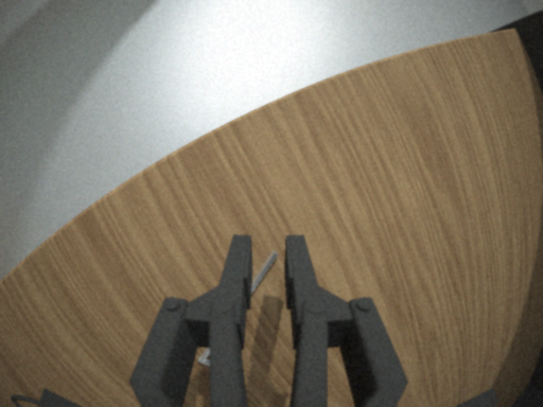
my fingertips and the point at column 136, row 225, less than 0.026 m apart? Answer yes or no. No.
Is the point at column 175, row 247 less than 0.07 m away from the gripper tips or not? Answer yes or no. Yes.
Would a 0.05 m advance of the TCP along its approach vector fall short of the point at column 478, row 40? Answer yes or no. Yes.
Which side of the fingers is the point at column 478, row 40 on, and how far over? Right: 0.195 m.
